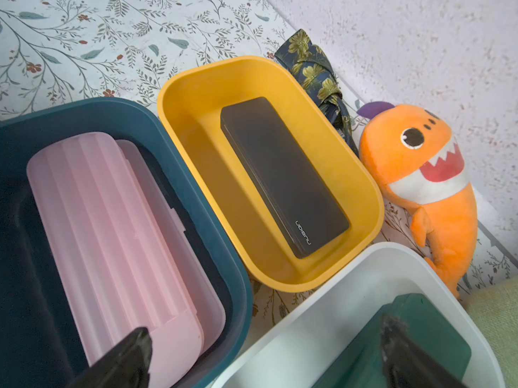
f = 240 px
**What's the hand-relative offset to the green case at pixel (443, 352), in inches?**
right by 6.3 inches / down by 4.6 inches / forward by 3.0 inches

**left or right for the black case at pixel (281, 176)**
right

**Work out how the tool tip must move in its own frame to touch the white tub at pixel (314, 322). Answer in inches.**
right by 1.9 inches / down by 4.8 inches / forward by 4.3 inches

